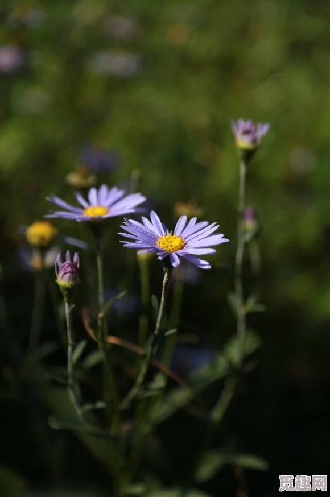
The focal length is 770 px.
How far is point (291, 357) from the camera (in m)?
0.415
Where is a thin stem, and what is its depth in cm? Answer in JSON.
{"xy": [240, 263], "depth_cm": 28.0}
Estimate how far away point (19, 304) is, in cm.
40.6
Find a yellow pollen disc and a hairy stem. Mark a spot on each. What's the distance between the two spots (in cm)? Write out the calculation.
Yellow pollen disc: at (41, 233), depth ≈ 29.6 cm
Hairy stem: at (150, 344), depth ≈ 25.2 cm
Difference in the image plane ≈ 5.7 cm
Depth difference = 29.6 - 25.2 = 4.4 cm
Total distance = √(difference in the image plane² + depth difference²) = √(5.7² + 4.4²) = 7.2 cm
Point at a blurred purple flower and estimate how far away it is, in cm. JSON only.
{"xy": [98, 205], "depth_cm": 28.0}
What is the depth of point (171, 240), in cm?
24.3
